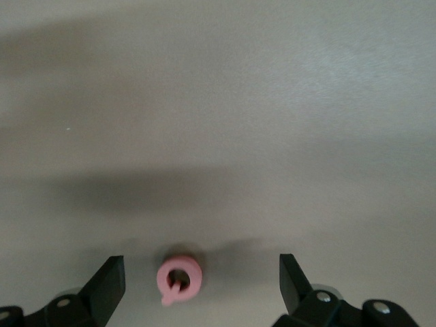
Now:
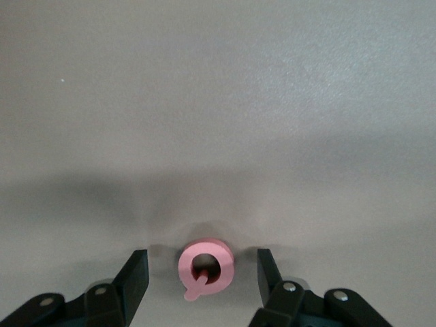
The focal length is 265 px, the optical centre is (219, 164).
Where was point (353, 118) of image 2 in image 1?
[298, 165]
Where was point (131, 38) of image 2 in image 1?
[121, 97]
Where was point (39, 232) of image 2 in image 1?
[46, 248]
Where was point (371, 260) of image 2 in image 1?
[312, 278]
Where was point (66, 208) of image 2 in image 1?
[67, 229]
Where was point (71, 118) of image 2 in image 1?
[72, 159]
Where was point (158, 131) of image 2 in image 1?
[142, 171]
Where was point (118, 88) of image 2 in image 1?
[110, 136]
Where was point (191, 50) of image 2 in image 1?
[169, 108]
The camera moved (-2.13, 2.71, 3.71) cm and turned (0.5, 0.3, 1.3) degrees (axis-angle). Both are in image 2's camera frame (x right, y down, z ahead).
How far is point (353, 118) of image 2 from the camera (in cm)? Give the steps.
In image 1: (298, 165)
Lens distortion: small
Corrected for the turn = (298, 165) rotated by (-0.5, -0.3, -1.3) degrees = (297, 166)
Parallax in x = 297 − 353 = -56 px
Pixels from centre = 297 − 219 = 78 px
Depth = (focal length × move right − pixels from centre × move ahead) ÷ parallax = (265 × (-2.13) − 78 × 3.71) ÷ (-56) = (-564.45 − 289.38) ÷ (-56) = -853.83 ÷ (-56) = 15.2 cm
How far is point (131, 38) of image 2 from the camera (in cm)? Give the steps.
In image 1: (121, 97)
Lens distortion: small
Corrected for the turn = (121, 97) rotated by (-0.5, -0.3, -1.3) degrees = (118, 102)
Parallax in y = 102 − 38 = 64 px
Pixels from centre = 102 − 164 = -62 px
Depth = (focal length × move down − pixels from centre × move ahead) ÷ parallax = (265 × 2.71 − (-62) × 3.71) ÷ 64 = (718.15 − (-230.02)) ÷ 64 = 948.17 ÷ 64 = 14.8 cm
